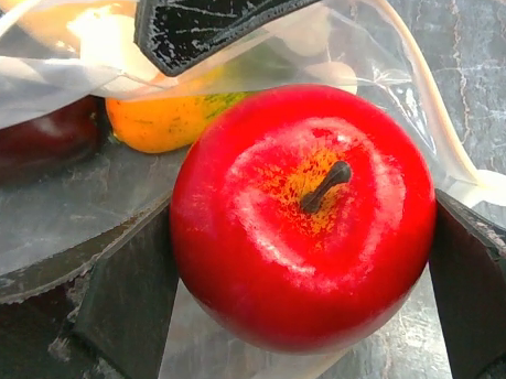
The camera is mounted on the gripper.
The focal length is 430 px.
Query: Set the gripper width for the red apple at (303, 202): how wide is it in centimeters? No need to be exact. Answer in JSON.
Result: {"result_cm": 7}
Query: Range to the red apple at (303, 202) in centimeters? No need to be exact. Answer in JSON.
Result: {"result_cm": 11}
